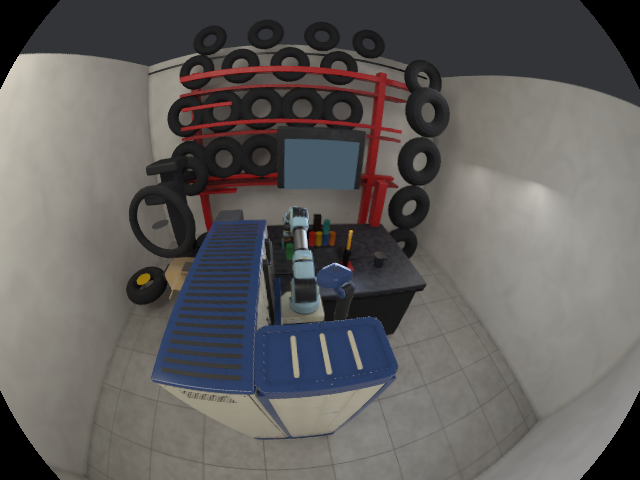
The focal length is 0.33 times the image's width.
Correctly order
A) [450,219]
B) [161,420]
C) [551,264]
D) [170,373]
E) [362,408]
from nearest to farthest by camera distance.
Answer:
[170,373] → [362,408] → [161,420] → [551,264] → [450,219]

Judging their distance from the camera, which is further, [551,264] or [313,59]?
[313,59]

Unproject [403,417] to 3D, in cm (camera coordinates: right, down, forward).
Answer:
(71.3, 151.7, 127.5)

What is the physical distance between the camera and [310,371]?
0.403 m

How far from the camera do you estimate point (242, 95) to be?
7.397 ft

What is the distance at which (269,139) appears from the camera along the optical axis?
2341 millimetres

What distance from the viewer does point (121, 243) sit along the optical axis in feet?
5.917

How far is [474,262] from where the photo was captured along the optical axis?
233.3cm

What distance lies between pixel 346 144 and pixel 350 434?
234.3 centimetres

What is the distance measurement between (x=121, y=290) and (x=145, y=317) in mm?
452

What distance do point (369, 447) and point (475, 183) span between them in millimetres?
3130

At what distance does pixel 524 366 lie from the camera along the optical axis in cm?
127.3

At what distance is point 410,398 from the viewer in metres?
1.426

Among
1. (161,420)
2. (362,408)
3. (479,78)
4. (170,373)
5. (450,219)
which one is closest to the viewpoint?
(170,373)

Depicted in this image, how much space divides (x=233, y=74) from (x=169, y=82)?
1.138 meters

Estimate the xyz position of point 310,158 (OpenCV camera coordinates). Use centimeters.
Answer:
(-7.5, -64.7, 160.8)

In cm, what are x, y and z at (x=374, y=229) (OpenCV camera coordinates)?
(58.8, -11.3, 224.6)

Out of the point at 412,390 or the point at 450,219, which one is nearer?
the point at 412,390

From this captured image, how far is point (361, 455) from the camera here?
3.321 ft

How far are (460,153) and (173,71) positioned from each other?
4.252 meters

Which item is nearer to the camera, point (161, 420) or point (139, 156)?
point (161, 420)

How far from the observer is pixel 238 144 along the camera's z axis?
2.325m

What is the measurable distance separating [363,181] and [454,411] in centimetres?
303.1
